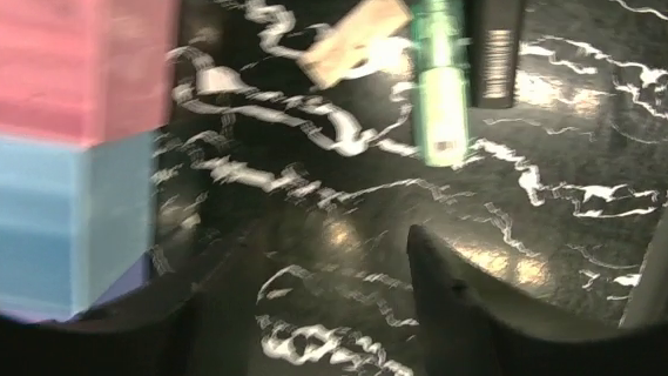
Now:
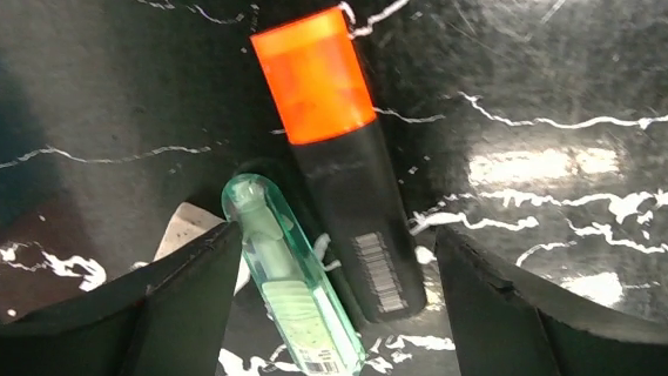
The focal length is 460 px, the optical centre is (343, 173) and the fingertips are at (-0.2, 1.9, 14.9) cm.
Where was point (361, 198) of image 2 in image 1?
[507, 0]
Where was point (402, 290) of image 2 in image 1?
[507, 83]
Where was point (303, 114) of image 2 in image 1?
out of view
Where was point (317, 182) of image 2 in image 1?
out of view
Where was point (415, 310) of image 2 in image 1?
[508, 104]
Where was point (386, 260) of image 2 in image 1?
[508, 54]
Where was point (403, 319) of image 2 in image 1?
[497, 109]
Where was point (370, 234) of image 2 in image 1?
[503, 30]
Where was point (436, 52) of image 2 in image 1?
out of view
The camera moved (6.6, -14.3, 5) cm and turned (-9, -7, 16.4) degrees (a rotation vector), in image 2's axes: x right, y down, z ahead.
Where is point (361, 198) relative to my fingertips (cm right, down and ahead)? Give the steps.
In image 1: (507, 0)
Lens distortion: small
Corrected for the turn = (507, 0) rotated by (9, 7, -16.4) degrees = (515, -154)
Shift in y = -154 − 198 = -352 px
Pixels from centre = -154 − 173 = -327 px
Depth = (focal length × move down − pixels from centre × move ahead) / shift = (460 × (-14.3) − (-327) × 5) / (-352) = (-6578 − (-1635)) / (-352) = -4943 / (-352) = 14.0 cm
Right of the camera = (x − centre x) × depth / focal length = (361 − 343) × 14.0 / 460 = 0.5 cm
Down from the camera = (y − centre y) × depth / focal length = (198 − 173) × 14.0 / 460 = 0.8 cm
From the fingertips = (right, down, depth) − fingertips = (0.5, 0.8, 14.0) − (-0.2, 1.9, 14.9) = (0.7, -1.1, -0.9) cm
If I closed now, would that point be between the fingertips? maybe
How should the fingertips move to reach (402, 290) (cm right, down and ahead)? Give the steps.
In image 1: (507, 83)
Lens distortion: small
Corrected for the turn = (507, 83) rotated by (9, 7, -16.4) degrees = (537, -58)
Shift in y = -58 − 290 = -348 px
Pixels from centre = -58 − 173 = -231 px
Depth = (focal length × move down − pixels from centre × move ahead) / shift = (460 × (-14.3) − (-231) × 5) / (-348) = (-6578 − (-1155)) / (-348) = -5423 / (-348) = 15.6 cm
Right of the camera = (x − centre x) × depth / focal length = (402 − 343) × 15.6 / 460 = 2.0 cm
Down from the camera = (y − centre y) × depth / focal length = (290 − 173) × 15.6 / 460 = 4.0 cm
From the fingertips = (right, down, depth) − fingertips = (2.0, 4.0, 15.6) − (-0.2, 1.9, 14.9) = (2.2, 2.1, 0.7) cm
If I closed now, would that point be between the fingertips? no
